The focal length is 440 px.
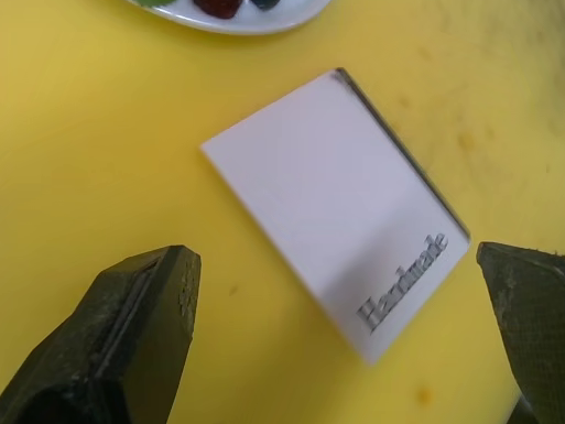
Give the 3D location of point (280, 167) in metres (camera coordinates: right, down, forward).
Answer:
(0.000, -0.014, 0.137)

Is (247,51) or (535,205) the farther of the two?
(535,205)

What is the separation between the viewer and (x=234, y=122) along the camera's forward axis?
140mm

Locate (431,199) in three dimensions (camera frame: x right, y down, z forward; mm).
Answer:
(56, -4, 163)

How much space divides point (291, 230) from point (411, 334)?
0.059 metres

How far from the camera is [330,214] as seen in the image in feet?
0.458

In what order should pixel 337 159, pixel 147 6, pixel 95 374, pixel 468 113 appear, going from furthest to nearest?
pixel 468 113 > pixel 337 159 > pixel 147 6 > pixel 95 374

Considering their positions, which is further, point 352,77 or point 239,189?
point 352,77

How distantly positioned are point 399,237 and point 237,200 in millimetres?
58

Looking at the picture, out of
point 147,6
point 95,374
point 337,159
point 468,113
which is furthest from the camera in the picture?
point 468,113

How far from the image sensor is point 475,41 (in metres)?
0.215

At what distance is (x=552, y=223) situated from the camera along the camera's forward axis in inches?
7.95

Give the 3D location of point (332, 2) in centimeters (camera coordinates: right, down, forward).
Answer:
(2.0, -8.3, 17.4)

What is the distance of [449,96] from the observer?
0.193 metres

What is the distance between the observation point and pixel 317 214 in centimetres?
13.7

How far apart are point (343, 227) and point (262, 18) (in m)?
0.071

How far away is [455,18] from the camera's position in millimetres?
213

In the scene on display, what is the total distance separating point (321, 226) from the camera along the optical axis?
137mm

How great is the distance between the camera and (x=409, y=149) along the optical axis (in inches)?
6.67

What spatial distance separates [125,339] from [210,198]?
72mm

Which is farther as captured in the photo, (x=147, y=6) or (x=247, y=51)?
(x=247, y=51)

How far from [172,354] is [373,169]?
0.101m

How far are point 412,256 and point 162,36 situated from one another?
0.109 metres
